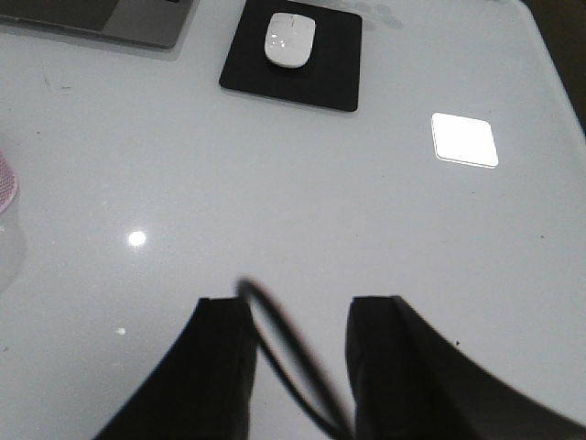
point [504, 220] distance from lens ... 46 centimeters
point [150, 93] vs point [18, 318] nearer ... Point [18, 318]
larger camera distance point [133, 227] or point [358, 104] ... Point [358, 104]
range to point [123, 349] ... 34 centimeters
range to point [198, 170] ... 45 centimeters
